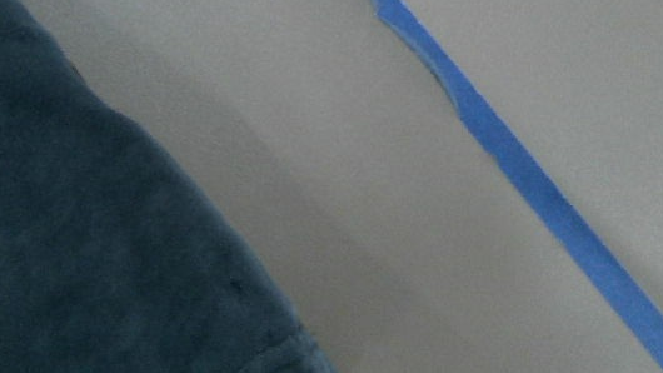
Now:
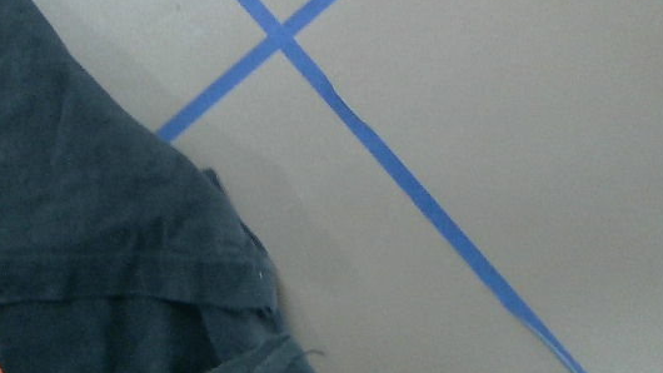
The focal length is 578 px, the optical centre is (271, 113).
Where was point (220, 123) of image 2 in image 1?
out of view
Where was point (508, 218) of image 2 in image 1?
out of view
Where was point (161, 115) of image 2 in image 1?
out of view
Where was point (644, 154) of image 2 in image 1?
out of view
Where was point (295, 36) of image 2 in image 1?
out of view
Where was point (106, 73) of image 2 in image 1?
out of view
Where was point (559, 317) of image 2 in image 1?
out of view
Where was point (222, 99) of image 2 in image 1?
out of view
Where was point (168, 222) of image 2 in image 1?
out of view
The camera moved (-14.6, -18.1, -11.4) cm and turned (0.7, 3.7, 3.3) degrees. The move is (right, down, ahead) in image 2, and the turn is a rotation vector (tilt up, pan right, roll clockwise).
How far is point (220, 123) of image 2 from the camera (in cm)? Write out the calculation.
Match in image 1: out of view, so can't triangulate
Estimated depth ≈ 32.4 cm
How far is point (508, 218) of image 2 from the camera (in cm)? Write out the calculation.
Match in image 1: out of view, so can't triangulate
Estimated depth ≈ 31.6 cm
